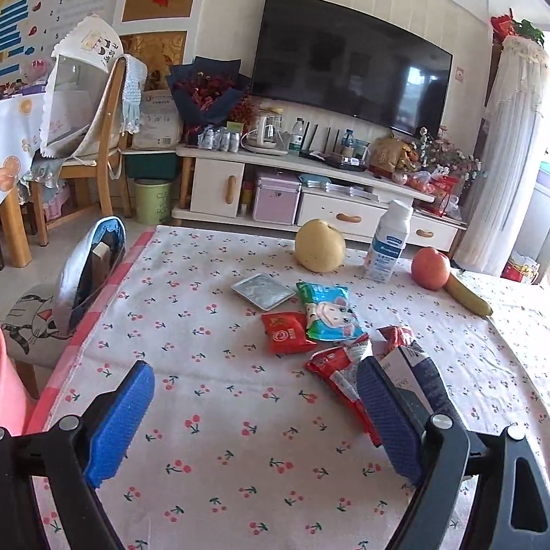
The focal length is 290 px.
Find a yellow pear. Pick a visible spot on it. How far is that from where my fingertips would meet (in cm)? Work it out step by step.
Where the fingertips would meet: at (254, 360), depth ≈ 13.1 cm
Yellow pear: at (319, 245), depth ≈ 41.5 cm
Forward = object depth - fingertip depth = 41.5 - 13.1 = 28.4 cm
Right of the fingertips ≈ 9.5 cm
Down from the fingertips ≈ -9.2 cm
Distance = sqrt(forward^2 + right^2 + down^2) = sqrt(28.4^2 + 9.5^2 + (-9.2)^2) = 31.3 cm
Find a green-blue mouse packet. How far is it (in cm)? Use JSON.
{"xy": [328, 309], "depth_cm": 33.6}
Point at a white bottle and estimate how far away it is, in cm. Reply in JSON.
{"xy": [387, 240], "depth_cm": 41.6}
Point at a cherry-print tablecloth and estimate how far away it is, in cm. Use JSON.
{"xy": [211, 429], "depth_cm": 21.1}
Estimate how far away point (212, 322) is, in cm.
31.8
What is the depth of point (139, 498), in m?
0.151
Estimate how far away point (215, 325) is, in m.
0.317
